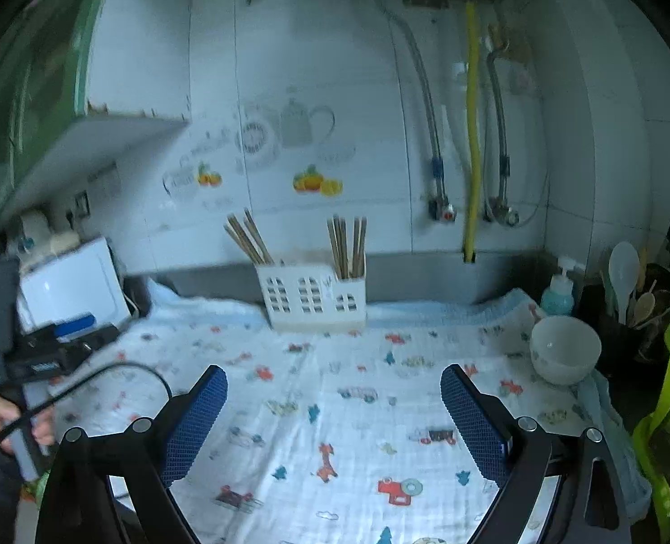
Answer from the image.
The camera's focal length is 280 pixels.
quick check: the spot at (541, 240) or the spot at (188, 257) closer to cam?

spot at (541, 240)

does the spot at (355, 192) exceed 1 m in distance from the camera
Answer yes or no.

No

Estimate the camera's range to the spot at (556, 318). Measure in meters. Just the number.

0.344

